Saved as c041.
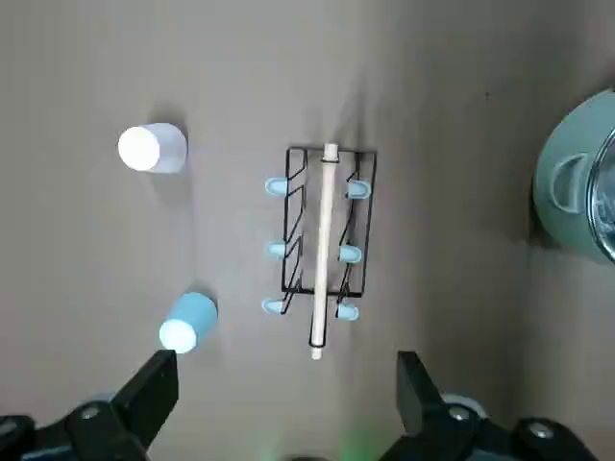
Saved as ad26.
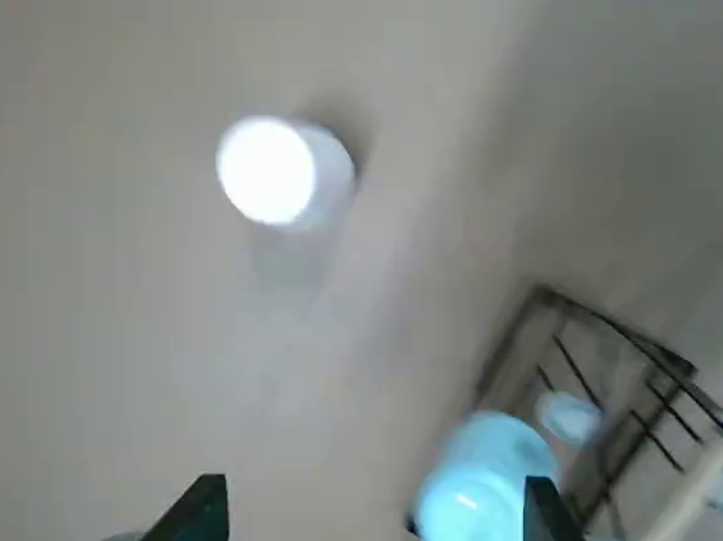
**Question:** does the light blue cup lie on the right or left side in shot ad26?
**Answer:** right

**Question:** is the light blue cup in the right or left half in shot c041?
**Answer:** left

